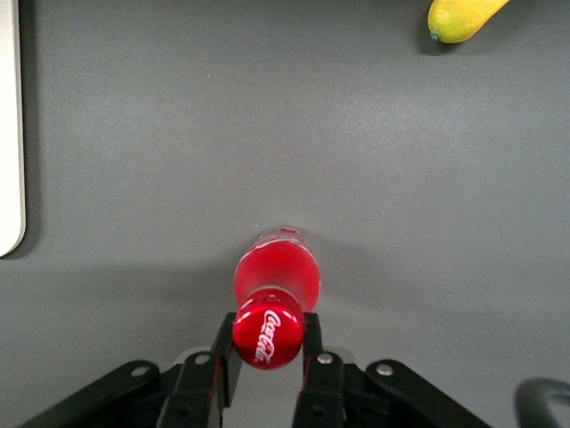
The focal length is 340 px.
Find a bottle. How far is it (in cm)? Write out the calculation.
Location: (278, 275)
Opposite edges: (236, 297), (316, 299)
Size in the image = sqrt((316 - 236)^2 + (299 - 297)^2) = 80 px
Physical size ≈ 4.3 cm
Distance from the camera = focal length * physical size / size in the image = 340 * 4.3 / 80 = 18.3 cm
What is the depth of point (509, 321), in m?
0.313
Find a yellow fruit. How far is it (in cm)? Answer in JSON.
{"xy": [454, 20], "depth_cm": 26.2}
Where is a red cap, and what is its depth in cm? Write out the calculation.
Location: (270, 320)
Opposite edges: (257, 367), (281, 289)
Size in the image = sqrt((281 - 257)^2 + (367 - 289)^2) = 82 px
Physical size ≈ 3.1 cm
Distance from the camera = focal length * physical size / size in the image = 340 * 3.1 / 82 = 12.9 cm
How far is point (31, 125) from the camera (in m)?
0.309
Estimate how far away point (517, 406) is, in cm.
31.8
